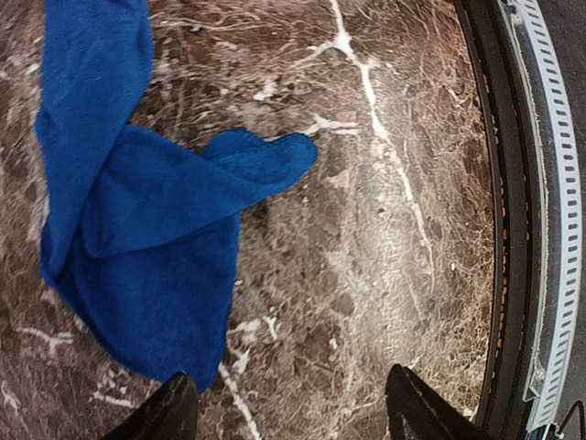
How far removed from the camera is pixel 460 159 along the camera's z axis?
20.8cm

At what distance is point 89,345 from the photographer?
201mm

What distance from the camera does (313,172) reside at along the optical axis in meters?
0.20

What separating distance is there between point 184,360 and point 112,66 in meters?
0.22

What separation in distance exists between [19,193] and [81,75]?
0.362 feet

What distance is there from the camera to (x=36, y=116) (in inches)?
7.57

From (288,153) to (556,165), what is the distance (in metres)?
0.24

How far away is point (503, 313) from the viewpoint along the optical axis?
0.699 feet

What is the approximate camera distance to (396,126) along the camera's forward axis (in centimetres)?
20.6

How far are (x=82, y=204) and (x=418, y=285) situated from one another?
9.61 inches

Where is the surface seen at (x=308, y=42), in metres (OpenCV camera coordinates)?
(0.017, -0.129, 0.202)

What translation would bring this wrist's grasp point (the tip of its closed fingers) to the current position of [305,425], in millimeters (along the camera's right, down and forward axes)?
(13, 105, 117)

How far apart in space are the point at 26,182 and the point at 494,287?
39.2 centimetres

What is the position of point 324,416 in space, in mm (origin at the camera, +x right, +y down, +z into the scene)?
(30, 151, 209)

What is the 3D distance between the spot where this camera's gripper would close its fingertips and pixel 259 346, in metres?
0.12

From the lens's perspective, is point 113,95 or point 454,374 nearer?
point 113,95

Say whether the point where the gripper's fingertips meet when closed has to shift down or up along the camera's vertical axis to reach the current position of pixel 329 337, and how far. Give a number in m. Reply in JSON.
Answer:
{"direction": "down", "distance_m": 0.027}

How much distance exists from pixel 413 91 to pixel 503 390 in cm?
27.7

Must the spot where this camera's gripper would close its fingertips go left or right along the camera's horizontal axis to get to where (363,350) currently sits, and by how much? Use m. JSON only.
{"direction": "right", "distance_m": 0.054}

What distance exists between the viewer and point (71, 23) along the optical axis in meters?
0.19

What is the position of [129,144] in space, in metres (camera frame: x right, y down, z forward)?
(-0.105, -0.052, 0.191)

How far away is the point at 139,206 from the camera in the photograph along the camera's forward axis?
0.626 feet

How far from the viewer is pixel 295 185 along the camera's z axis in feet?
0.67
